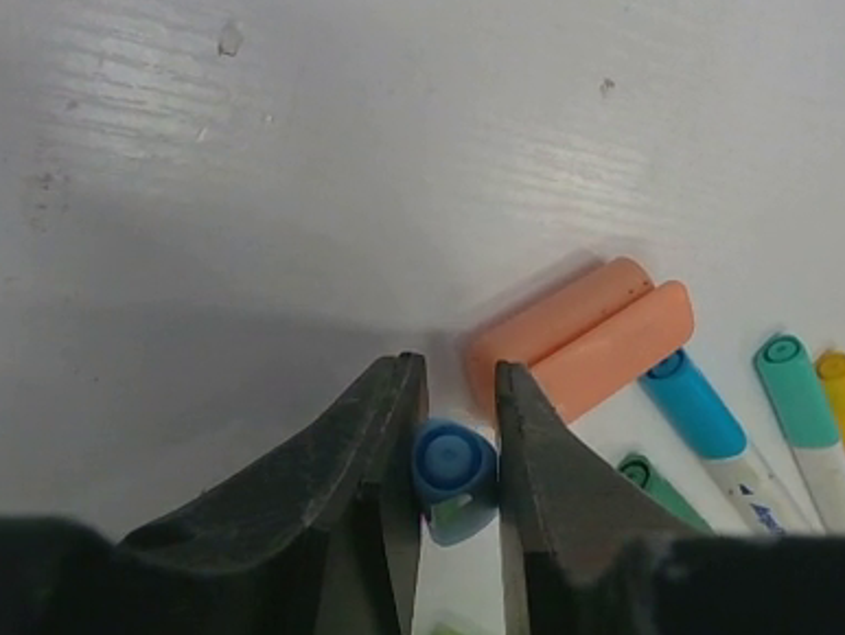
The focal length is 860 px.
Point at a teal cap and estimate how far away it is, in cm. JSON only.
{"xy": [784, 360], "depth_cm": 20.7}
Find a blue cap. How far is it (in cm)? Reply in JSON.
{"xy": [673, 382], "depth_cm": 18.8}
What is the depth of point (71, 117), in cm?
12.4
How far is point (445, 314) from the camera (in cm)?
16.3
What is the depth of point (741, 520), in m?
0.22
